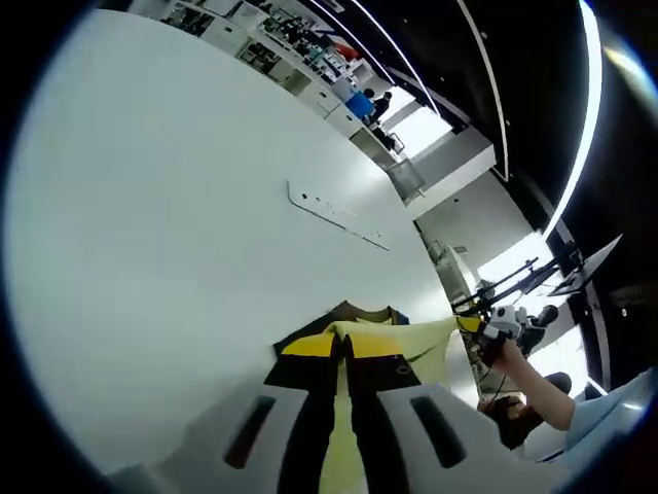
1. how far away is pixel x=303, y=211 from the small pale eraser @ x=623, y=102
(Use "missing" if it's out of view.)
missing
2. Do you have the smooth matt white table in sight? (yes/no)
yes
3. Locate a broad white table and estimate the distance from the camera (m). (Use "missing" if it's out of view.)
x=154, y=206, 0.132 metres
